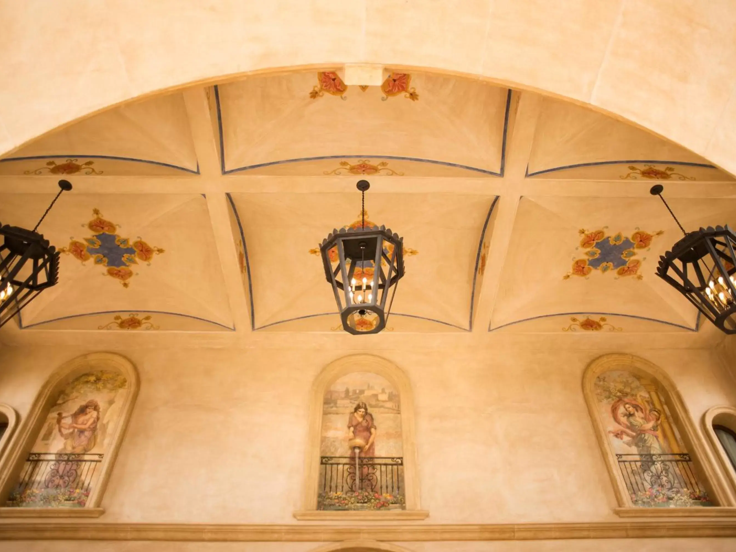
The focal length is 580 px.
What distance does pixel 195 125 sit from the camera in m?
6.44

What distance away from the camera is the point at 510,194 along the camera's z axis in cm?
728

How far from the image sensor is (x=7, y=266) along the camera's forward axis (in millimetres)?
4730

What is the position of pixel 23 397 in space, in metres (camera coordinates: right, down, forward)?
(-4.75, 1.67, 7.96)

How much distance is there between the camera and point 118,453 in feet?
24.6

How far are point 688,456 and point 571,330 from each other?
2.24 metres

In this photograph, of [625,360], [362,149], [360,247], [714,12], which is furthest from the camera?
[625,360]

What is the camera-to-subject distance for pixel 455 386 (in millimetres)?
8328

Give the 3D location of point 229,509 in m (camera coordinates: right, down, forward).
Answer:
(-1.67, 2.81, 6.97)

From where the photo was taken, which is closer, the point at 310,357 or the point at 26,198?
the point at 26,198

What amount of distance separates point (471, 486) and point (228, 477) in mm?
3058

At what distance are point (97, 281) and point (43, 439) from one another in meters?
2.25

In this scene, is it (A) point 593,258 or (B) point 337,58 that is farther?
(A) point 593,258

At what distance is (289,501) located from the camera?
7.07 meters

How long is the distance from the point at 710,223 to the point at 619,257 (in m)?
1.21

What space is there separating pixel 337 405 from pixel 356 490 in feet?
4.30

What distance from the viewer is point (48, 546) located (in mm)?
6527

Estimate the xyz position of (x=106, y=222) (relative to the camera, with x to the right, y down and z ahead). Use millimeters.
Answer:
(-3518, -715, 7792)

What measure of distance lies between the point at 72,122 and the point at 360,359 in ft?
20.0

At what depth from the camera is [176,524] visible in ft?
22.0

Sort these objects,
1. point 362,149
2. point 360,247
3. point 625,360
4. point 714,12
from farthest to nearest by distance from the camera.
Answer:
point 625,360 > point 362,149 > point 360,247 > point 714,12

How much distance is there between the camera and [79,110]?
3084 millimetres

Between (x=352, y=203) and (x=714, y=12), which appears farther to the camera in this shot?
(x=352, y=203)
